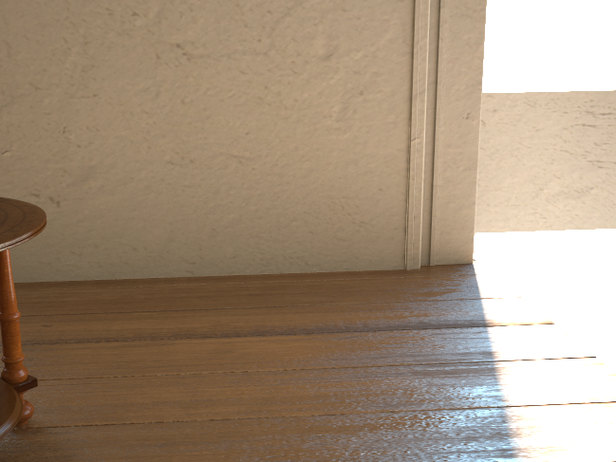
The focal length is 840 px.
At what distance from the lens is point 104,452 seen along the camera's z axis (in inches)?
131

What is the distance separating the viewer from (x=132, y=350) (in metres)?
4.42

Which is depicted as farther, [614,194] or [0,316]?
[614,194]

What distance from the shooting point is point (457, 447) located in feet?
11.2

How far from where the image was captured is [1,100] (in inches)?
211

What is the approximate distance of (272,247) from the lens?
5.82 meters

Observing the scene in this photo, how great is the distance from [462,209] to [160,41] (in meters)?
2.39

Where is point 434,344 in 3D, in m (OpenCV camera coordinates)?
(0.67, 0.61, 4.55)

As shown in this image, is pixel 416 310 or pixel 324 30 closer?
pixel 416 310

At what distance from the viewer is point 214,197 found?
18.7 feet

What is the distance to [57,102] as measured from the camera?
5.41 metres

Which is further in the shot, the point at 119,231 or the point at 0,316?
the point at 119,231

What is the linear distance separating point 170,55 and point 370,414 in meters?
2.85

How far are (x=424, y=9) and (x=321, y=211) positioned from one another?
1.48 metres

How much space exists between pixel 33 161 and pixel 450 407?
322 cm

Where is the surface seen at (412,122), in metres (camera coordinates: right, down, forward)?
(0.70, -0.73, 5.74)

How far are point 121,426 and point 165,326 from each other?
1.26 meters

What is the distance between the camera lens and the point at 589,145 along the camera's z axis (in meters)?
7.02

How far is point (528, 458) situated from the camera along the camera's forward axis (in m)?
3.34

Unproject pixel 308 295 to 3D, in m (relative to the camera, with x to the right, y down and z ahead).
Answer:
(0.00, 0.41, 5.38)

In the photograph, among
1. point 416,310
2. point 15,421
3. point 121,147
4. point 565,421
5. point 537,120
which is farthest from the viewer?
point 537,120

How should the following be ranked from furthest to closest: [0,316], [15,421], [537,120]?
[537,120]
[0,316]
[15,421]

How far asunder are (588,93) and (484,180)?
1054 mm
